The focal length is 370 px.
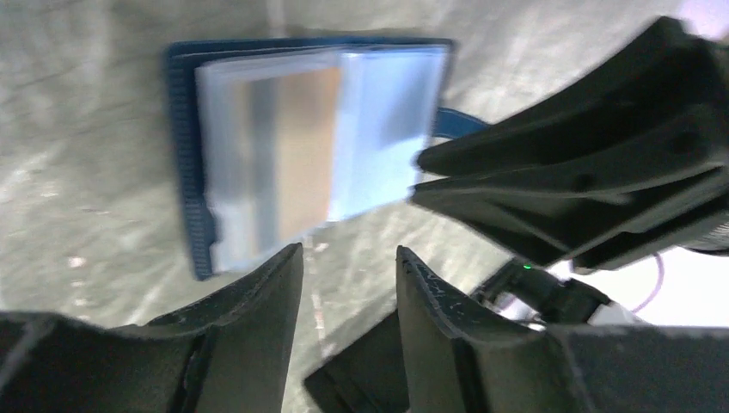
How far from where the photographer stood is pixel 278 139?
0.163m

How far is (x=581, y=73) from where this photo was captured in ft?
1.248

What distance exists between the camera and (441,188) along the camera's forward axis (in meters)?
0.179

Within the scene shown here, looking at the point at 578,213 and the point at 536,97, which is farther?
the point at 536,97

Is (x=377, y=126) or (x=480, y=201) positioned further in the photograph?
(x=377, y=126)

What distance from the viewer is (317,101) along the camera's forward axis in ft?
0.551

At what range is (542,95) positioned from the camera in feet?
1.131

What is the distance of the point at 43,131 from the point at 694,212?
0.740ft

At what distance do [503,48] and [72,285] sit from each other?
28.2 centimetres

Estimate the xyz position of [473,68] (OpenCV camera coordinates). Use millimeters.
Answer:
(74, -95, 249)

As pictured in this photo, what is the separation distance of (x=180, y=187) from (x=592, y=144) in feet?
0.605

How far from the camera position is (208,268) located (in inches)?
7.25

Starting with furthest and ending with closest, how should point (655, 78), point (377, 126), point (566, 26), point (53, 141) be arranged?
point (566, 26), point (377, 126), point (655, 78), point (53, 141)

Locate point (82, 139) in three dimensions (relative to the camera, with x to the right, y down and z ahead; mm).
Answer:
(-93, -23, 122)

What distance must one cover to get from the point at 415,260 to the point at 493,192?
0.222 ft

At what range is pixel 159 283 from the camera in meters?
0.171

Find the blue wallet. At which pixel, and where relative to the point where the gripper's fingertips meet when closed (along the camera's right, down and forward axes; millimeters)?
[182,155], offset (-65, -39, -3)

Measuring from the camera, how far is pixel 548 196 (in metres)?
0.152
